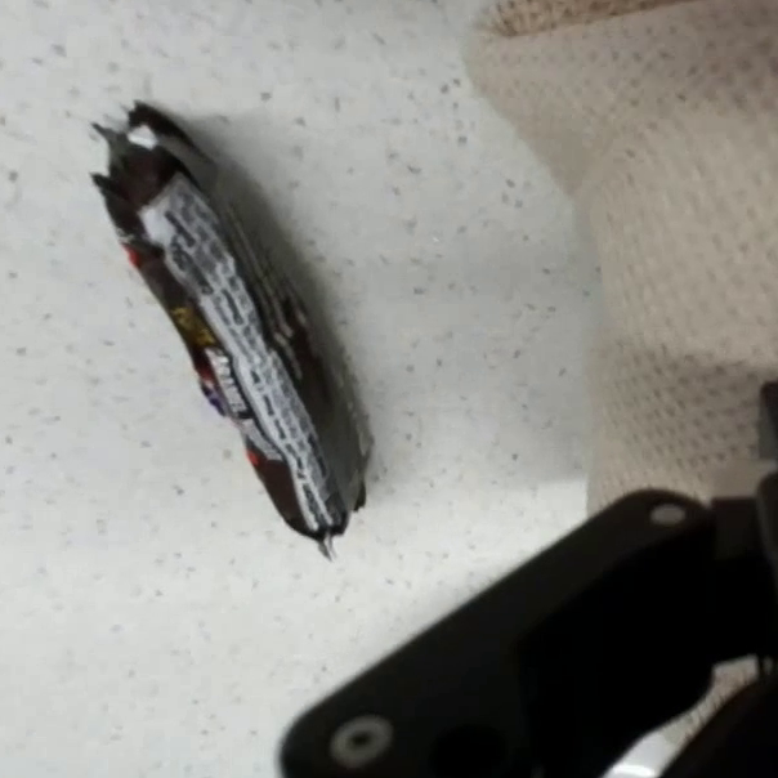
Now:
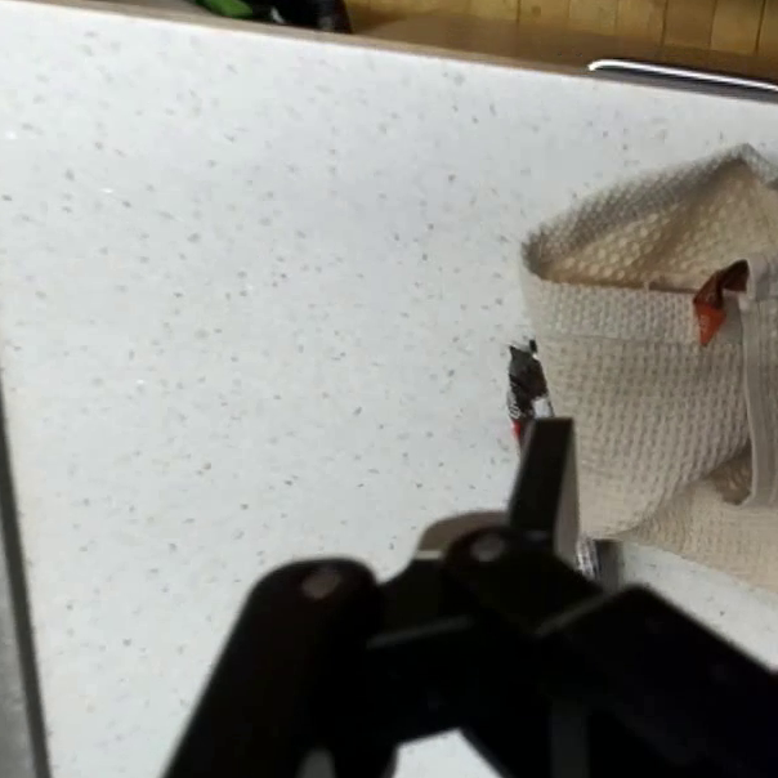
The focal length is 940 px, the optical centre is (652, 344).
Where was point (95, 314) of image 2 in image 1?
out of view
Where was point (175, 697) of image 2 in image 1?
out of view
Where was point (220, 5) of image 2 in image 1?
out of view
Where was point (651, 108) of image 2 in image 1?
out of view
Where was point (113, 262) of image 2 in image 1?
out of view
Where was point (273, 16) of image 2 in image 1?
out of view
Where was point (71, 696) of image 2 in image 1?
out of view
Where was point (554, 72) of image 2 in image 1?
out of view
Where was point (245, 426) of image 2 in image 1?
out of view
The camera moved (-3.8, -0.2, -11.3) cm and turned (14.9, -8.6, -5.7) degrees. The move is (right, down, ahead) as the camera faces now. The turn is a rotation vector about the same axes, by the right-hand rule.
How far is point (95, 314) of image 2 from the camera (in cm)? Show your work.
Match in image 1: out of view, so can't triangulate
Estimated depth: about 34.4 cm
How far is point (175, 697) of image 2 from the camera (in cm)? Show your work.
Match in image 1: out of view, so can't triangulate
Estimated depth: about 41.1 cm
